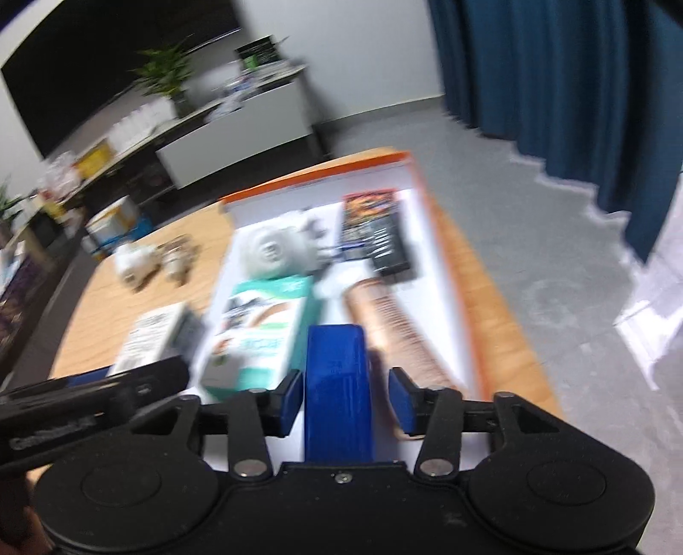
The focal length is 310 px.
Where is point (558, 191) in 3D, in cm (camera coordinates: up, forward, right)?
(36.5, 85.7, 73.5)

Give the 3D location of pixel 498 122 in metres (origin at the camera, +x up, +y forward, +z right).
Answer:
(0.761, 1.102, 0.669)

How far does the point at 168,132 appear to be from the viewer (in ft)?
3.594

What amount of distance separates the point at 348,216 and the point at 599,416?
0.606 meters

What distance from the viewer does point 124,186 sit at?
4.025ft

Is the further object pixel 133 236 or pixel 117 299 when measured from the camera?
pixel 133 236

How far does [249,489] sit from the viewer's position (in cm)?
5.0

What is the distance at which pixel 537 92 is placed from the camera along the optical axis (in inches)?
30.66

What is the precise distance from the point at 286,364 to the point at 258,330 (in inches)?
1.54

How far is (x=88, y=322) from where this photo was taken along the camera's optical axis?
378 millimetres

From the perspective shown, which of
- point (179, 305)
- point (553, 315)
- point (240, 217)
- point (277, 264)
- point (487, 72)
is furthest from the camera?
point (487, 72)

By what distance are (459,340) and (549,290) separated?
60.5 centimetres

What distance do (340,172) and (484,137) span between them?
123.5cm

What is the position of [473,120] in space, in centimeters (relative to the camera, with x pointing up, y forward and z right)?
(85.7, 125.8, 62.4)

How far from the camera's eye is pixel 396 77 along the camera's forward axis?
4.548 ft

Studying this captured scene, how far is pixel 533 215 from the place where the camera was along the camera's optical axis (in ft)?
2.685

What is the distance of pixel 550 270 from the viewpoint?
0.683 meters

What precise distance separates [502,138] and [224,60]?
138.0cm

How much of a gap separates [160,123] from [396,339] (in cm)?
175.4

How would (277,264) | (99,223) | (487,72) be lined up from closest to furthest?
(277,264)
(487,72)
(99,223)

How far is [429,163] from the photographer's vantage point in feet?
3.758

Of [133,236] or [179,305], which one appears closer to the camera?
[179,305]
